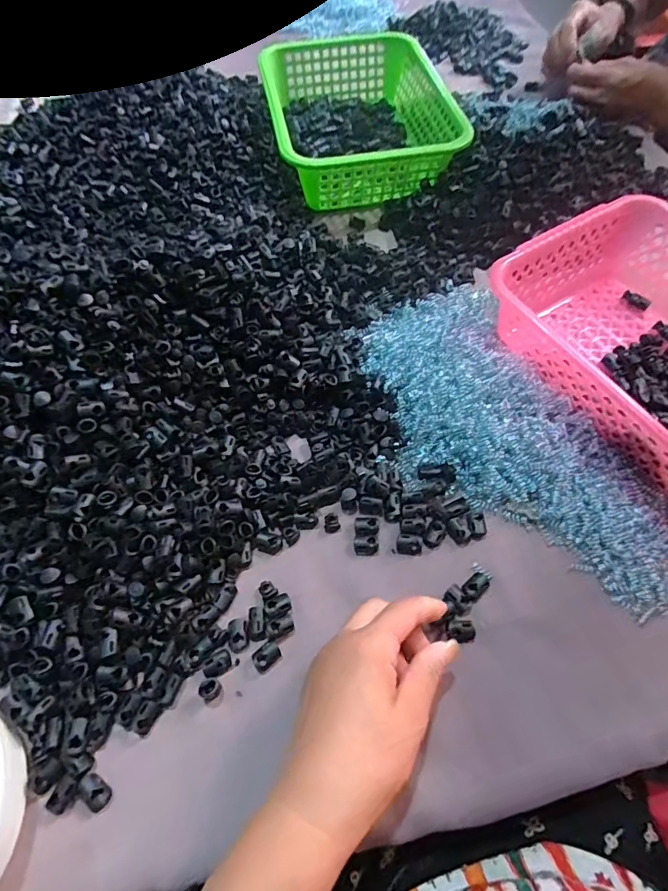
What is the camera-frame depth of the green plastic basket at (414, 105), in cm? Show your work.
Edge pixels: (271, 124), (472, 125)
Actual span across the line of sight ≈ 27.0 cm
Apparent span = √((472 - 271)² + (125 - 124)²) = 201 px
Focal length ≈ 470 px
Depth = focal length × actual span / apparent span = 470 × 27.0 / 201 = 63.1 cm
